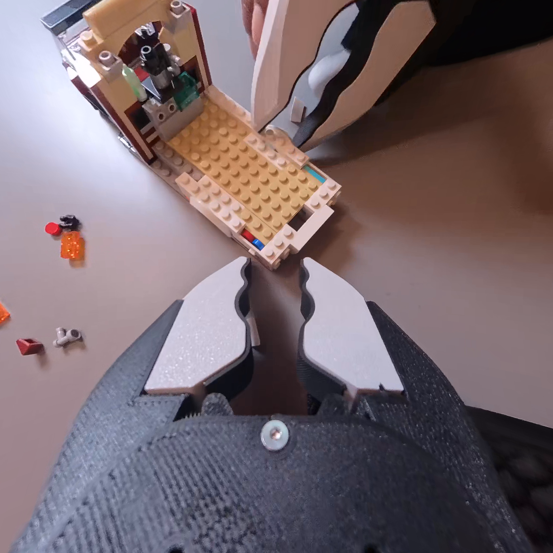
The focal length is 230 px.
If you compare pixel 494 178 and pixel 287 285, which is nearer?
pixel 287 285

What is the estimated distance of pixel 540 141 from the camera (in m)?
0.173

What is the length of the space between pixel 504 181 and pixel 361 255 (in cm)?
12.1

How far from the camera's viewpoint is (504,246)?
15.5cm

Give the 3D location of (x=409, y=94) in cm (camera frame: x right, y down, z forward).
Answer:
(10.3, -14.0, 17.9)

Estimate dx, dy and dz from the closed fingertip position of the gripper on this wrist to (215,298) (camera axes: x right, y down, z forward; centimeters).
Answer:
(-2.5, 1.8, -4.9)

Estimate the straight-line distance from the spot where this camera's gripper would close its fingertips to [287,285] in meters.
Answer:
0.016

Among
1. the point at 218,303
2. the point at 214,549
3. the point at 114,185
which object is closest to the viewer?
the point at 214,549

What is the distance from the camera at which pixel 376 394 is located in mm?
62

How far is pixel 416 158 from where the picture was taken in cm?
16.7

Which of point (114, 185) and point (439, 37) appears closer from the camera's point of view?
point (439, 37)

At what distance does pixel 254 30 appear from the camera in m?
0.126

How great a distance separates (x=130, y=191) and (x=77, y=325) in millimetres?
89

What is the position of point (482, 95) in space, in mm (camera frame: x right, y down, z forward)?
(160, -141, 181)

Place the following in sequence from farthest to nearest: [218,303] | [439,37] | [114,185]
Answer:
[114,185]
[439,37]
[218,303]

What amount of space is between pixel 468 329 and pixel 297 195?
0.436ft

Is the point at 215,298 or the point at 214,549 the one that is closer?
the point at 214,549

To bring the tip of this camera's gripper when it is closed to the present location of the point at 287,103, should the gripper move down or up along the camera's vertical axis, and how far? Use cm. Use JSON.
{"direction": "up", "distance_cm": 8.3}

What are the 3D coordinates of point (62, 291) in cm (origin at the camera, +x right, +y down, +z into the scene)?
(-12.9, 0.9, 14.0)

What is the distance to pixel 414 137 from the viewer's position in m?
0.171

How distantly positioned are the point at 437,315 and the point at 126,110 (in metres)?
0.209

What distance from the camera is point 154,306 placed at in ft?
0.460

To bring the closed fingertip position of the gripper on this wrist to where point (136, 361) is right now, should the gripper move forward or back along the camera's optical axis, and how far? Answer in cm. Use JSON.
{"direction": "back", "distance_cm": 7.5}

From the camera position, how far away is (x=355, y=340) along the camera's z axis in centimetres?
7.7

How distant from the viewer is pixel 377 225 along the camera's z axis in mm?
156

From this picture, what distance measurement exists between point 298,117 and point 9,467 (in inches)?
10.53

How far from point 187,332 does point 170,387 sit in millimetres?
20
